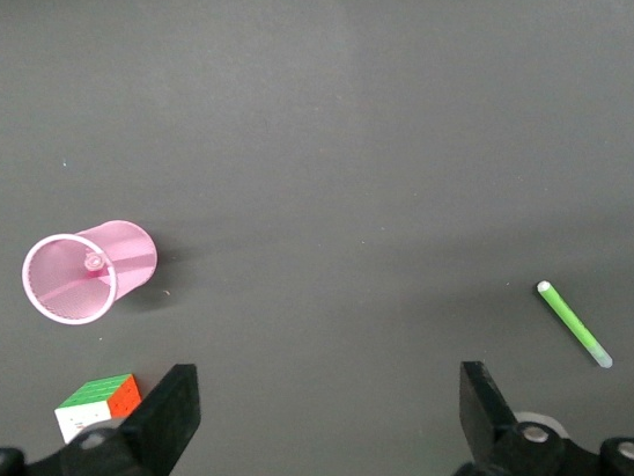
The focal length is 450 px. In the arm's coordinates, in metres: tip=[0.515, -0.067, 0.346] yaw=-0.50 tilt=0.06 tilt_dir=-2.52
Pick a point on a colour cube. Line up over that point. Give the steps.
Colour cube: pixel (98, 402)
Where the gripper would land: (357, 232)
Gap right in the picture ≈ -0.285 m
Gap up in the picture ≈ -0.173 m
Picture right, in the arm's axes = (cos(yaw), sin(yaw)) = (cos(-0.50), sin(-0.50)) = (0.878, -0.479)
Picture up, in the arm's axes = (-sin(yaw), cos(yaw)) = (0.479, 0.878)
Move = gap right * picture right + gap up * picture up = -0.285 * (0.878, -0.479) + (-0.173) * (0.479, 0.878) = (-0.333, -0.015) m
New position = tip + move = (0.515, -0.067) + (-0.333, -0.015) = (0.182, -0.082) m
Length of the move = sqrt((-0.333)^2 + (-0.015)^2) = 0.333 m
Lined up before the move (within 0.02 m)? 0.333 >= 0.02, so no
